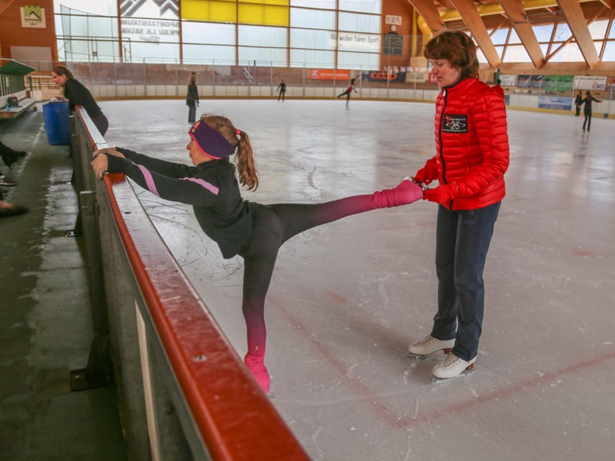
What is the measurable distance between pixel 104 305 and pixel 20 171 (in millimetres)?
6742

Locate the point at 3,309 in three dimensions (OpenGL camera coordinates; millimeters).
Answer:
(-2072, -537, -3697)

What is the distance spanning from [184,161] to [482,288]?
6602mm

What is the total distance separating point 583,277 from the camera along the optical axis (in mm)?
4143

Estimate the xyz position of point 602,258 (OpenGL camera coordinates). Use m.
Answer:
(2.47, -0.23, -4.58)

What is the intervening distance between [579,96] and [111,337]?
80.7 feet

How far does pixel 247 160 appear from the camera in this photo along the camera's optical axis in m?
2.50

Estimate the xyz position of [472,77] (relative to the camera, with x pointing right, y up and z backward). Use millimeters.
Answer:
(737, 685, -2421)

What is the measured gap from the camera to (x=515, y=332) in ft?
10.5

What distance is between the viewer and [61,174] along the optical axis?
8.50 metres

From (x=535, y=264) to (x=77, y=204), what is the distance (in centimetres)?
526

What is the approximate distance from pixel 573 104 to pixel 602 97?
134 centimetres

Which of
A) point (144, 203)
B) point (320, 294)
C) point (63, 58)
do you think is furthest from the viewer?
point (63, 58)

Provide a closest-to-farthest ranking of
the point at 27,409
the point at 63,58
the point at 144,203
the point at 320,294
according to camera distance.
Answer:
the point at 27,409
the point at 320,294
the point at 144,203
the point at 63,58

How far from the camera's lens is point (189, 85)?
14.9 metres

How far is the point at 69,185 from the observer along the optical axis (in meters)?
7.80

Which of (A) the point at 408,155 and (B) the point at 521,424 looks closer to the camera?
(B) the point at 521,424

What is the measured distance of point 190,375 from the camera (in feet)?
2.29

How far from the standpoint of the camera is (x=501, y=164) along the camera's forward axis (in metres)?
2.40

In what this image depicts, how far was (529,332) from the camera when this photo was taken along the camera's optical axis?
322cm

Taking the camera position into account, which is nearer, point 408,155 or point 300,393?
point 300,393

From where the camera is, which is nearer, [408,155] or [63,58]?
[408,155]

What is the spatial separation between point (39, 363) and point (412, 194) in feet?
7.41
